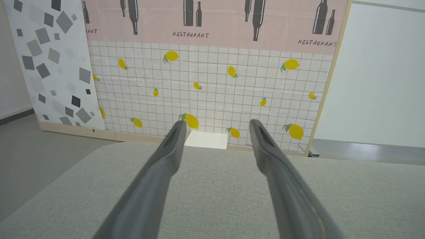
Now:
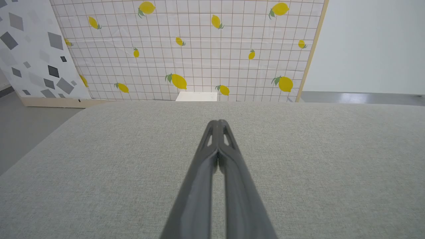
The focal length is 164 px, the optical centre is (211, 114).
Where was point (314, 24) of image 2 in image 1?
[324, 78]
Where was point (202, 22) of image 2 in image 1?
[219, 71]
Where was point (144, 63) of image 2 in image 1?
[161, 102]
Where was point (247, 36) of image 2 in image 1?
[260, 85]
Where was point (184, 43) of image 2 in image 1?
[200, 88]
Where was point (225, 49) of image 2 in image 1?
[238, 96]
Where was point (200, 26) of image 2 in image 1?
[217, 74]
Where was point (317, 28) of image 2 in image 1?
[326, 82]
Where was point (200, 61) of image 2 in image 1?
[214, 104]
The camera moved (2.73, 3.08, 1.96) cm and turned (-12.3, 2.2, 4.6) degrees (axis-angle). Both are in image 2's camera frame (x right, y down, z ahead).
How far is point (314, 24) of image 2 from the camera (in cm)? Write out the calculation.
Same point in image 1: (324, 78)
Lens distortion: small
With the camera's turn undone = (324, 78) rotated by (12.3, -2.2, -4.6) degrees = (319, 31)
Parallax in y = 31 - 24 = 7 px, too small to triangulate
Depth by eye: about 73.3 cm
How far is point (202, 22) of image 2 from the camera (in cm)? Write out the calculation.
Same point in image 1: (219, 71)
Lens distortion: small
With the camera's turn undone = (219, 71) rotated by (12.3, -2.2, -4.6) degrees = (208, 30)
Parallax in y = 30 - 22 = 8 px, too small to triangulate
Depth by eye: about 75.9 cm
